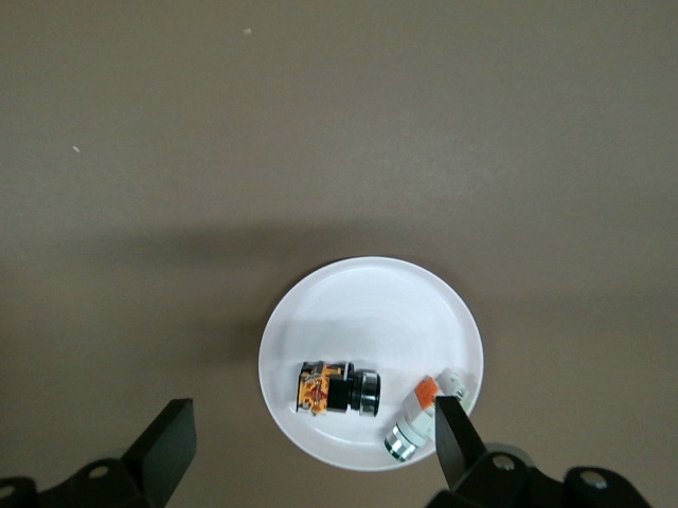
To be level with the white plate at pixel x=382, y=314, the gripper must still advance 18 cm.
